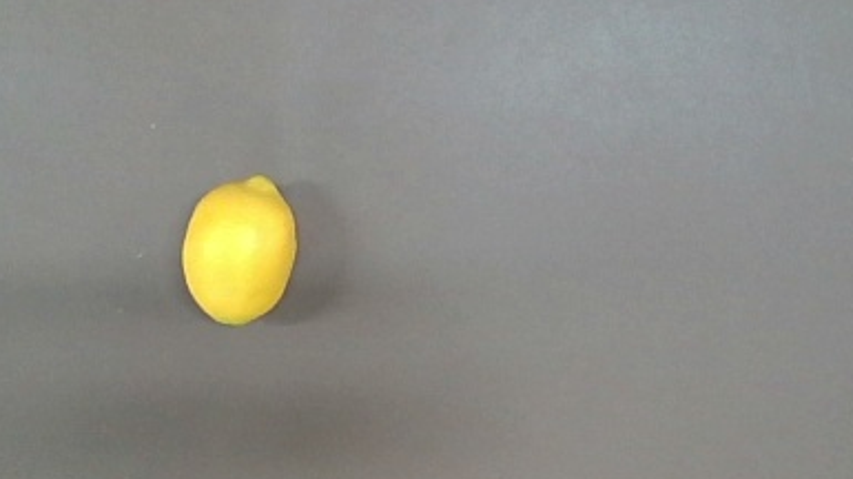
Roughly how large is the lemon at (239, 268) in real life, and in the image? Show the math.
Real span ≈ 8.4 cm
Opposite edges: (239, 182), (239, 324)
Span in the image = 324 - 182 = 142 px
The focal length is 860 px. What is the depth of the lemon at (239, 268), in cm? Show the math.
Depth = focal length × real span / span in the image = 860 × 8.4 / 142 = 50.9 cm
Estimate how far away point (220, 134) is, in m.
0.538
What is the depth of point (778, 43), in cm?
52.7
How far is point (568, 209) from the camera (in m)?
0.544
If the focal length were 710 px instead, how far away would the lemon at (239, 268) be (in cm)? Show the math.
Depth = focal length × real span / span in the image = 710 × 8.4 / 142 = 42.0 cm
